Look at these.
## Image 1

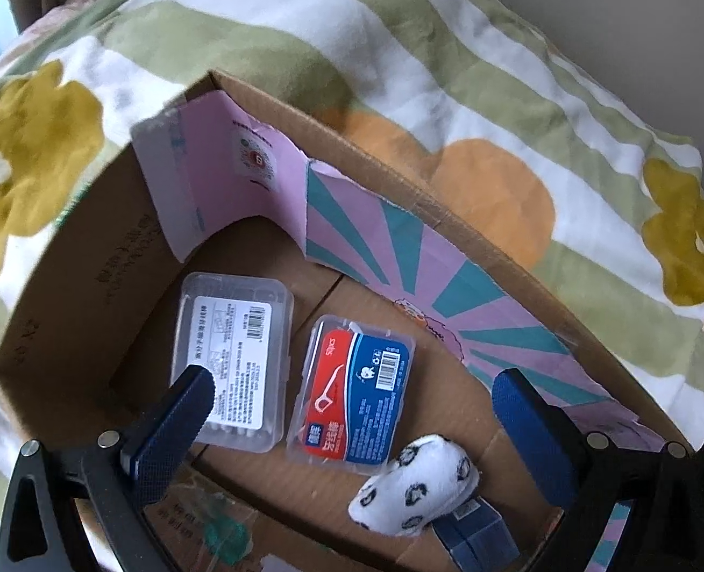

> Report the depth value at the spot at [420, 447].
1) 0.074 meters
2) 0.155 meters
2
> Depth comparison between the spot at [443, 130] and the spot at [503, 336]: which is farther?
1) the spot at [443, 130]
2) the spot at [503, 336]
1
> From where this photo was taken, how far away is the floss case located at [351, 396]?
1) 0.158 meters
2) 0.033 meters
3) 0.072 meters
1
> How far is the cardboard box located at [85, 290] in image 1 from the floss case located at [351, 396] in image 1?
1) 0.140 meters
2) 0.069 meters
1
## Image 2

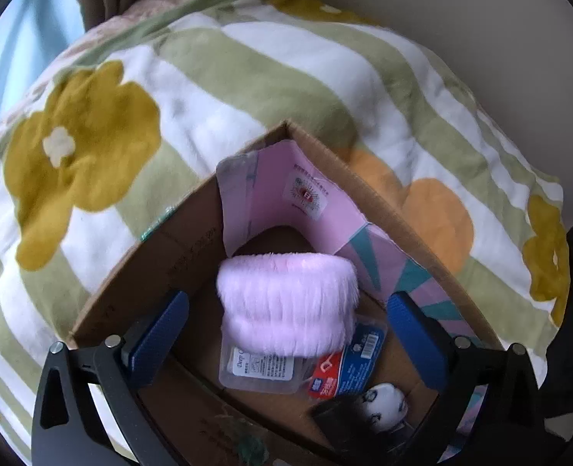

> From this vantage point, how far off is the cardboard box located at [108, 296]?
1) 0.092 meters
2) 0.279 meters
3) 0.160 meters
1
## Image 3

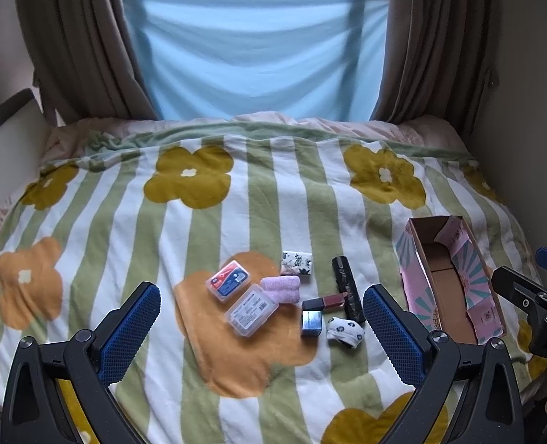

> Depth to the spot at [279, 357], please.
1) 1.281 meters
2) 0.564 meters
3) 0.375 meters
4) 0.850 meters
3
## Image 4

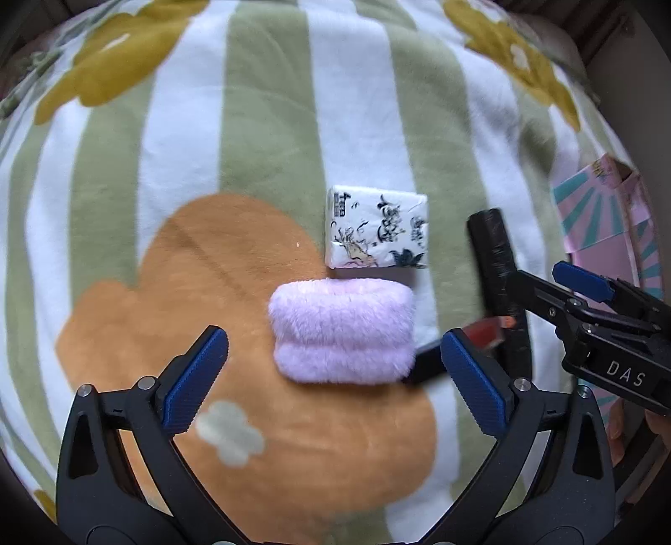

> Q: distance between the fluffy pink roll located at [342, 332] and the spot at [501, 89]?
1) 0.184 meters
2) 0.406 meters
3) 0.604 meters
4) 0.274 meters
4
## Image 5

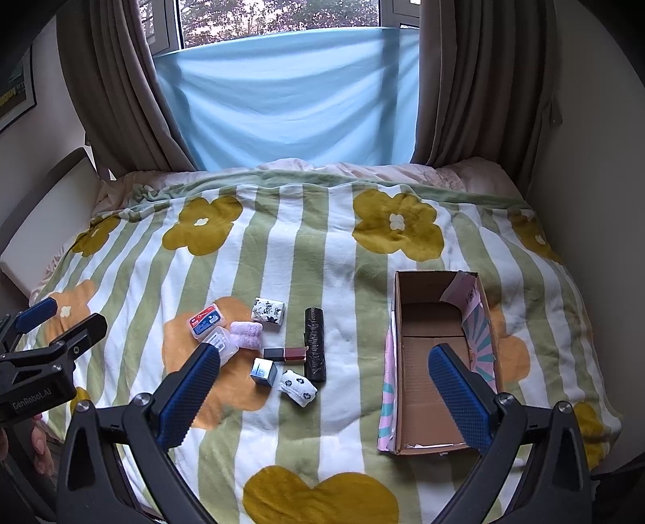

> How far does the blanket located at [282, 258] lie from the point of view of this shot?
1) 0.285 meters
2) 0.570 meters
2
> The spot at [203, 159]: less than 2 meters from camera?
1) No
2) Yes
2
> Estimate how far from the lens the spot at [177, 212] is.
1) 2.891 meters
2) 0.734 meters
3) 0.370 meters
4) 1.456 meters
2
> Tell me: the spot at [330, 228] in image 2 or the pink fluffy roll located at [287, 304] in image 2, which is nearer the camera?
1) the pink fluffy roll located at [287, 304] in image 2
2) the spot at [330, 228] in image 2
1
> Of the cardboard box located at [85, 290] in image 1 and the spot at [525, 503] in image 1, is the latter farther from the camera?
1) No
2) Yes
2
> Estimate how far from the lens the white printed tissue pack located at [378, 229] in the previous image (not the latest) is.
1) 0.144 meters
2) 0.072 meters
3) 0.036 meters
1
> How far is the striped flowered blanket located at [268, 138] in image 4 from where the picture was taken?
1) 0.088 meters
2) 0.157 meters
2
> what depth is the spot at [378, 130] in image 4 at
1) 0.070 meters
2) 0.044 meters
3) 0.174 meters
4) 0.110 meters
3
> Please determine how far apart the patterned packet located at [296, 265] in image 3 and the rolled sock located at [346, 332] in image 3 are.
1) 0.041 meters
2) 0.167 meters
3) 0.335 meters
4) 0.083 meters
2
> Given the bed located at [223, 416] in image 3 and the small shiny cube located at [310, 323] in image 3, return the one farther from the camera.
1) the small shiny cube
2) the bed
1
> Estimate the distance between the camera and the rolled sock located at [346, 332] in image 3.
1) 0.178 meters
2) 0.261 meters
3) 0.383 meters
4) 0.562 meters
3
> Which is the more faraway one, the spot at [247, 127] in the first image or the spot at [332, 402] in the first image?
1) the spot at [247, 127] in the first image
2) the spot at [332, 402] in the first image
2
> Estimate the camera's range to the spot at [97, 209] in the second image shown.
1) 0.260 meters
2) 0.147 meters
2
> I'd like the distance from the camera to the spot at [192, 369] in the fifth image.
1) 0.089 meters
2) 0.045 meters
1
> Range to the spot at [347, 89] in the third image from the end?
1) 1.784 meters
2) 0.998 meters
2
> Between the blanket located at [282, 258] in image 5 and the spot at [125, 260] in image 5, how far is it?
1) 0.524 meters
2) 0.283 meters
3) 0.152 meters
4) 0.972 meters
1
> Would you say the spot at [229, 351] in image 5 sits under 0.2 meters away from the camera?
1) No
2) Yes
1
